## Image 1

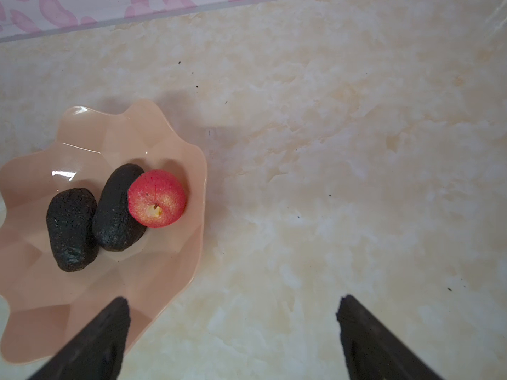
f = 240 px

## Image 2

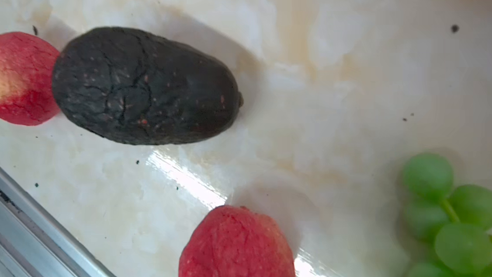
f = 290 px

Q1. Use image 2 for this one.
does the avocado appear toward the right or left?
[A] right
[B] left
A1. B

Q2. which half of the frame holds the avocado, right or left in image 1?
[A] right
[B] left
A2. B

